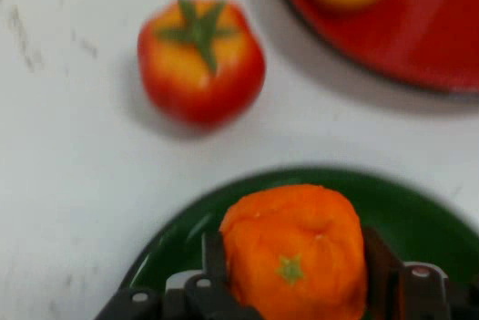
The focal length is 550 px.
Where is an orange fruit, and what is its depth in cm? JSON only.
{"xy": [296, 258], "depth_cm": 16.7}
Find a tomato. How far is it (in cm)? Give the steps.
Location: (198, 56)
Opposite edges: (169, 6), (231, 119)
Apparent size = √((231 - 169)² + (119 - 6)²) = 129 px
Physical size ≈ 6.9 cm
Depth = focal length · physical size / apparent size = 550 · 6.9 / 129 = 29.4 cm
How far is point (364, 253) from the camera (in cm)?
17.6
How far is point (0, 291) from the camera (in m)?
0.314
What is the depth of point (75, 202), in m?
0.327
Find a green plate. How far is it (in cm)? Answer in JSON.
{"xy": [430, 221], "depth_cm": 28.0}
